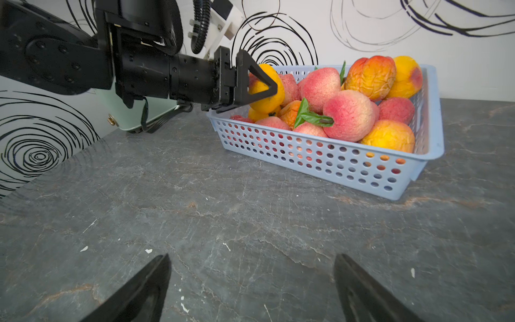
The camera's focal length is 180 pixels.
- Tool tip up/down in camera frame to the orange-yellow peach at (371, 76): Up
- the basket at (374, 170) left/right of gripper: Right
- the orange-yellow peach at (371, 76) left/right from fingers: 0.179m to the right
